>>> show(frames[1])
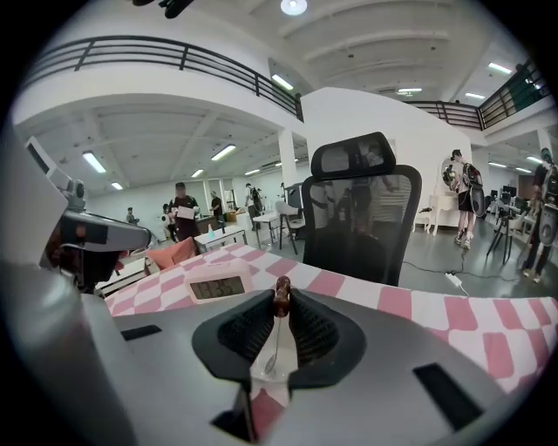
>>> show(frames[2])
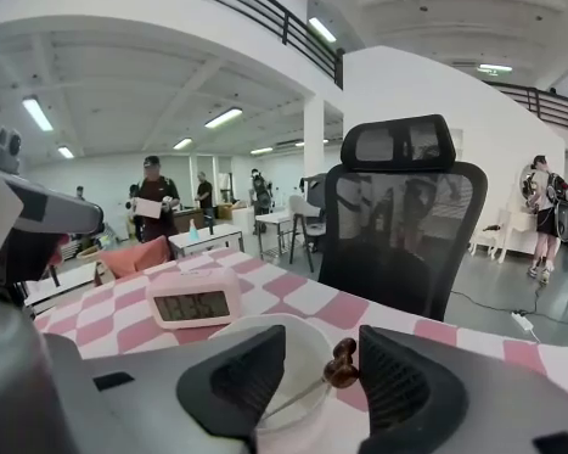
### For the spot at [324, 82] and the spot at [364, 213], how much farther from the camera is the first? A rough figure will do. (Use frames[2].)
Roughly 2.1 m

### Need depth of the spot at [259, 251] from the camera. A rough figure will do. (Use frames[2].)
Roughly 3.3 m

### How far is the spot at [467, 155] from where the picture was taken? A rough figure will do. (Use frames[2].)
Roughly 1.9 m

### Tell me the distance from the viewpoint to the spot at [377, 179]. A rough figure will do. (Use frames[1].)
Roughly 0.4 m

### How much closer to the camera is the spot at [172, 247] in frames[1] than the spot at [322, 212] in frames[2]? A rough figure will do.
1.0 m

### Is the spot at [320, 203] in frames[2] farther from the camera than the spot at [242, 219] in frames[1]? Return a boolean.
False

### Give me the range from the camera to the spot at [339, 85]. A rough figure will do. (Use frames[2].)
Roughly 3.3 m

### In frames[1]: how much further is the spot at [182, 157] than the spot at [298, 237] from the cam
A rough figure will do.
Roughly 0.5 m

